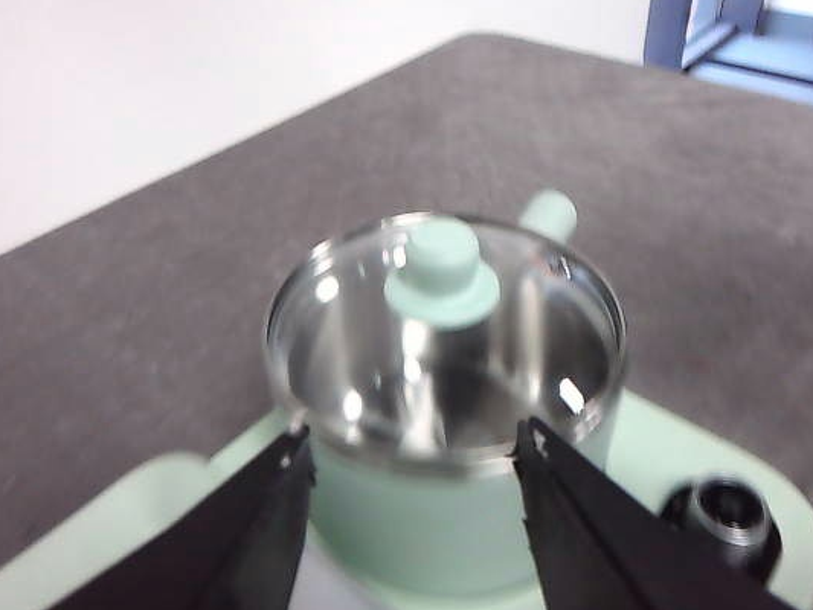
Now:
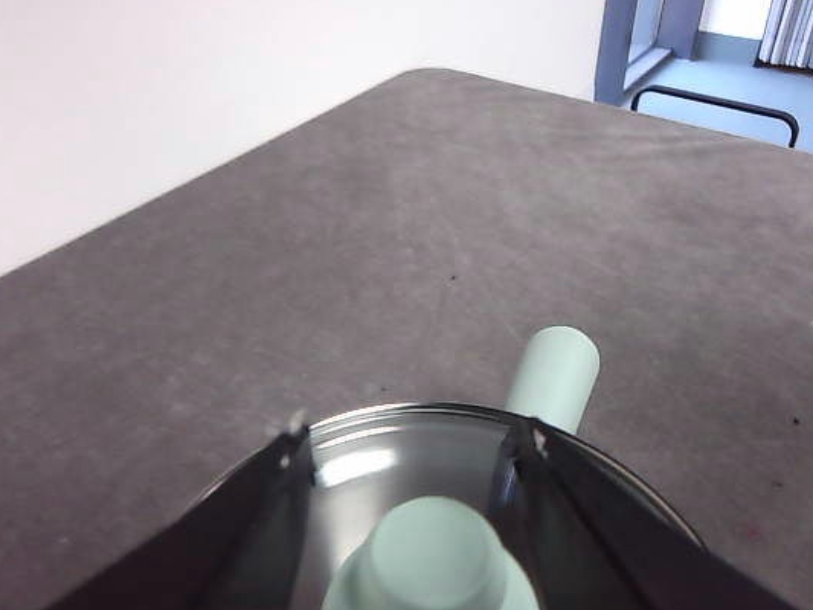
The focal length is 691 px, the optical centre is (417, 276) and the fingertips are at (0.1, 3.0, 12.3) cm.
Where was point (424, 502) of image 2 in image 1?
[442, 227]
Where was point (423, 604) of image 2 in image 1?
[439, 259]
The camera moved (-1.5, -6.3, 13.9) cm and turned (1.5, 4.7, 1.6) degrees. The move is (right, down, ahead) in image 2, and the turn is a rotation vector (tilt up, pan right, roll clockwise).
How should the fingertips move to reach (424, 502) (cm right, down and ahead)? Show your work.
In image 1: (442, 227)
Lens distortion: small
Without the rotation = (442, 227) rotated by (-1.5, -4.7, -1.6) degrees = (384, 245)
Disparity in y = 245 - 502 = -257 px
Pixels from centre = 245 - 276 = -31 px
Depth = (focal length · move down - pixels from centre · move ahead) / disparity = (691 · (-6.3) - (-31) · 13.9) / (-257) = (-4353.3 - (-430.9)) / (-257) = -3922.4 / (-257) = 15.3 cm
Right of the camera = (x - centre x) · depth / focal length = (424 - 417) · 15.3 / 691 = 0.2 cm
Down from the camera = (y - centre y) · depth / focal length = (502 - 276) · 15.3 / 691 = 5.0 cm
From the fingertips = (right, down, depth) - fingertips = (0.2, 5.0, 15.3) - (0.1, 3.0, 12.3) = (0.1, 2.0, 3.0) cm
If I closed now, would that point be between the fingertips? no
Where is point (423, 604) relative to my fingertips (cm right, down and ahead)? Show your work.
In image 1: (439, 259)
Lens distortion: small
Without the rotation = (439, 259) rotated by (-1.5, -4.7, -1.6) degrees = (382, 277)
Disparity in y = 277 - 604 = -327 px
Pixels from centre = 277 - 276 = 1 px
Depth = (focal length · move down - pixels from centre · move ahead) / disparity = (691 · (-6.3) - 1 · 13.9) / (-327) = (-4353.3 - 13.9) / (-327) = -4367.2 / (-327) = 13.4 cm
Right of the camera = (x - centre x) · depth / focal length = (423 - 417) · 13.4 / 691 = 0.1 cm
Down from the camera = (y - centre y) · depth / focal length = (604 - 276) · 13.4 / 691 = 6.4 cm
From the fingertips = (right, down, depth) - fingertips = (0.1, 6.4, 13.4) - (0.1, 3.0, 12.3) = (0.0, 3.4, 1.1) cm
If I closed now, would that point be between the fingertips? no
